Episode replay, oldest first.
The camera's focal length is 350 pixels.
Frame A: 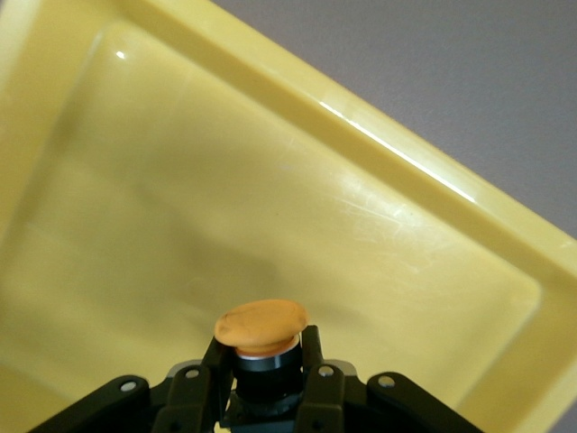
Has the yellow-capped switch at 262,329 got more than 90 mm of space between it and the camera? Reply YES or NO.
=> YES
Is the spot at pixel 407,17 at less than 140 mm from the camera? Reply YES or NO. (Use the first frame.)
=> NO
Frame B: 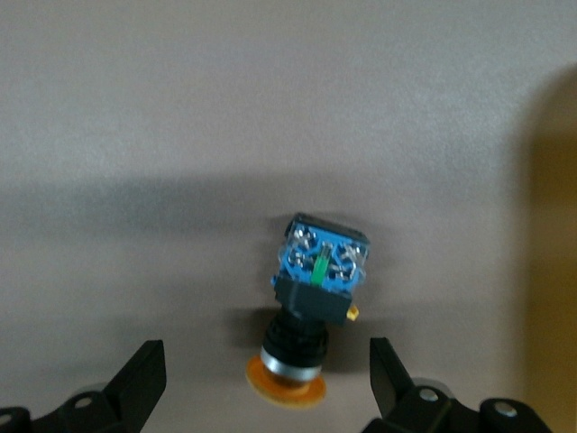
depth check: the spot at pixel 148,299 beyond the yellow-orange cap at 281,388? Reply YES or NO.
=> YES
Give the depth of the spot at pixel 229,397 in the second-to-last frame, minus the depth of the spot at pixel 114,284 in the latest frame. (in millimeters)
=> -44 mm
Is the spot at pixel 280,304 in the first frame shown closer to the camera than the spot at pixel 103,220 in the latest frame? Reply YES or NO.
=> YES
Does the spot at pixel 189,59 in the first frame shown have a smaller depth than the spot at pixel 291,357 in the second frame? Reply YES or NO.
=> NO
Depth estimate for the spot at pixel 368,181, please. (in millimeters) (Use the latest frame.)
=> Approximately 162 mm
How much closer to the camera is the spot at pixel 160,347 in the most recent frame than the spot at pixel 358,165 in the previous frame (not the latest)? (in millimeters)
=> 42 mm
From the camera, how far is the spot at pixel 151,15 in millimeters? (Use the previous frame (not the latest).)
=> Approximately 163 mm
